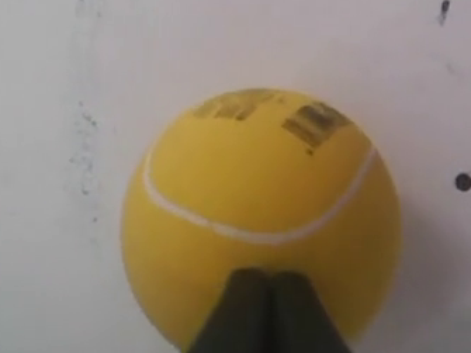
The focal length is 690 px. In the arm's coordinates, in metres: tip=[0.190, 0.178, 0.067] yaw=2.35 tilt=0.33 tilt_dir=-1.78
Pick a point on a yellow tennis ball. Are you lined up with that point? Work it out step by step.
Yellow tennis ball: pixel (263, 179)
Going straight down, the gripper lands at: (304, 252)
Gap right in the image ≈ -0.002 m
Gap up in the image ≈ 0.025 m
Image right, in the arm's axes = (cos(yaw), sin(yaw)) = (cos(2.35), sin(2.35)) = (-0.703, 0.711)
Image up, in the arm's axes = (-sin(yaw), cos(yaw)) = (-0.711, -0.703)
Move = gap right * image right + gap up * image up = -0.002 * (-0.703, 0.711) + 0.025 * (-0.711, -0.703) = (-0.016, -0.019) m
Goal = tip + move = (0.190, 0.178) + (-0.016, -0.019) = (0.174, 0.159) m
Distance to move = sqrt((-0.016)^2 + (-0.019)^2) = 0.025 m
Lined up (within 0.02 m)? 0.025 >= 0.02, so no
